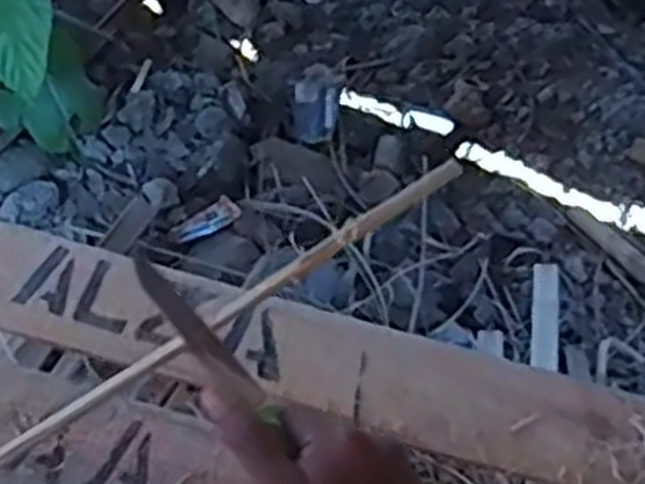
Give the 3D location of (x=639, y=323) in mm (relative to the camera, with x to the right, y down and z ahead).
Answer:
(426, 109, 1328)

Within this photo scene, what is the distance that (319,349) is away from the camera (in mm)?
694

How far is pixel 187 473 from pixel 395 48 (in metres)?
1.177

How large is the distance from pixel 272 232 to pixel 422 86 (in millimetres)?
445

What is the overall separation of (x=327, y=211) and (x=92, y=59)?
48.6 cm

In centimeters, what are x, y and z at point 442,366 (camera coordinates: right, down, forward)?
(8.7, 9.1, 70.4)

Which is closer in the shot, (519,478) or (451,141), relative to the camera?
(519,478)

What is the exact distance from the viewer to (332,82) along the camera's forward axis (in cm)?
155.4

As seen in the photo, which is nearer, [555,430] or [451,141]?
[555,430]

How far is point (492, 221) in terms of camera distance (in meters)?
1.426

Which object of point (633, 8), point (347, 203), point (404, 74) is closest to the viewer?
point (347, 203)

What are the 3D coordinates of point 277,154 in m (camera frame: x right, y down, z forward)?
(-0.072, -0.136, 1.434)

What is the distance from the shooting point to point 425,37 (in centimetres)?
167.5

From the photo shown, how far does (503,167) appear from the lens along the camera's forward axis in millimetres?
1494

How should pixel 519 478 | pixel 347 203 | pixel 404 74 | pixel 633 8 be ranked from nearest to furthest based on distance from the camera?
1. pixel 519 478
2. pixel 347 203
3. pixel 404 74
4. pixel 633 8

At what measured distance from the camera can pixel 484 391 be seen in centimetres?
69.6

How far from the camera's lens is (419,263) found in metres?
1.300

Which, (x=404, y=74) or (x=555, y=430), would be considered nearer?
(x=555, y=430)

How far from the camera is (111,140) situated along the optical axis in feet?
4.564

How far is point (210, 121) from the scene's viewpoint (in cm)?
146.1

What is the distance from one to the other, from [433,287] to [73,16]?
759 mm

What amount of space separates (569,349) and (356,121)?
1.605 feet

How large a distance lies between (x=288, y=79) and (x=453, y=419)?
958 mm
